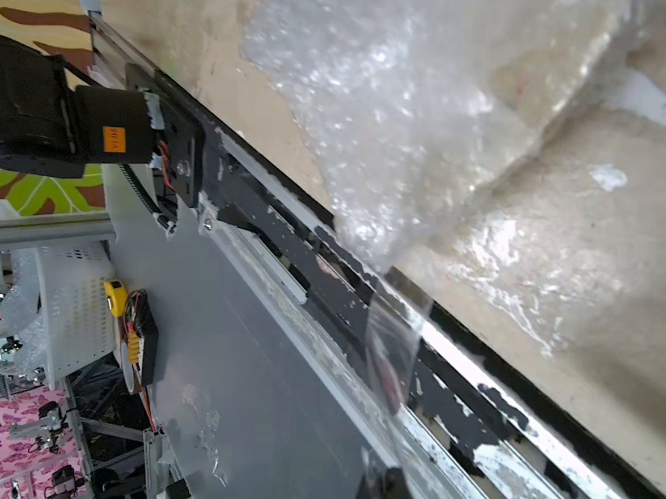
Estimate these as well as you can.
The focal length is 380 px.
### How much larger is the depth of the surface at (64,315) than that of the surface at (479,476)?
Roughly 54.1 centimetres

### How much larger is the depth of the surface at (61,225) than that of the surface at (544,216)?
Roughly 55.7 centimetres

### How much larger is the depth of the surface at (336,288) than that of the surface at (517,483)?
Roughly 8.1 centimetres

